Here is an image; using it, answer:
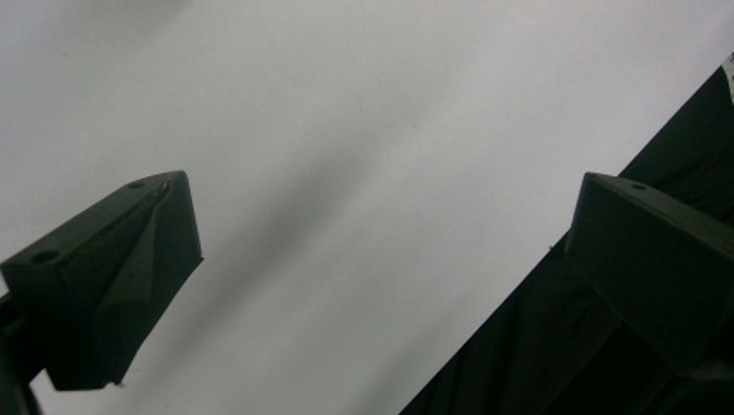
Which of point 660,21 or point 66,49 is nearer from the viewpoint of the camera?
point 66,49

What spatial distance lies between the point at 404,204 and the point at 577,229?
87 millimetres

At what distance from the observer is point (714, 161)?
0.925 feet

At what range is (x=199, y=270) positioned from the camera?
14.9 cm

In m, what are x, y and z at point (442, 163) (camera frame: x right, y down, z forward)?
(0.035, -0.020, 0.169)

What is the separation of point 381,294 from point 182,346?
87 mm

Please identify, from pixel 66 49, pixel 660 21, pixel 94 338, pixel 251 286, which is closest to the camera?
pixel 94 338

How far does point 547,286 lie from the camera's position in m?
0.252

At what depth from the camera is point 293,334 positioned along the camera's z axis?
166mm

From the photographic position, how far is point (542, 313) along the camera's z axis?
253 mm

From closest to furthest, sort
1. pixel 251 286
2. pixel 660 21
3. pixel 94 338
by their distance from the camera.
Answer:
pixel 94 338
pixel 251 286
pixel 660 21

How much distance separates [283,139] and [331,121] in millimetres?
21

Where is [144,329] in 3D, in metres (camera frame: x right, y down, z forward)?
(-0.041, 0.023, 0.069)

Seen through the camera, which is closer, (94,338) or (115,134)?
(94,338)

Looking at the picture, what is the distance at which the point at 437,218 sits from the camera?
174 millimetres

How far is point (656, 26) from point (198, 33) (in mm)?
214

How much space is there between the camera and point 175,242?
0.078 m

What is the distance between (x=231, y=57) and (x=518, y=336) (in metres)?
0.240

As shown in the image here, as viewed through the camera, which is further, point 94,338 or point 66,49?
point 66,49

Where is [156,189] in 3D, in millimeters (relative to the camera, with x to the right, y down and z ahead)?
(-40, -3, 72)

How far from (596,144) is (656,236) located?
14.4 cm

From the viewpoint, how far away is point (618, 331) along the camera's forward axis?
0.259 metres

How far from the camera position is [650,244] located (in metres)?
0.069
